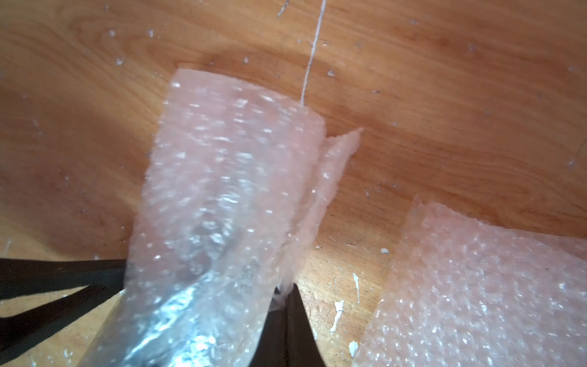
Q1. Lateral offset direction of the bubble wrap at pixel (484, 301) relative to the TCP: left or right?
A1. The bubble wrap at pixel (484, 301)? right.

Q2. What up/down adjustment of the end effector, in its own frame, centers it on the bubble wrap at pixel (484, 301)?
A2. 3.3cm down relative to the gripper axis.

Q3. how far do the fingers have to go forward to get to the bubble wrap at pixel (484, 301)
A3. It's 2.1cm.

